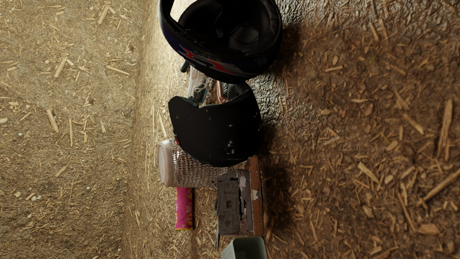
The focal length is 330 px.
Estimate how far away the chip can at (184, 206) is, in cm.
134.4
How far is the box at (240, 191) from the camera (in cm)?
85.0
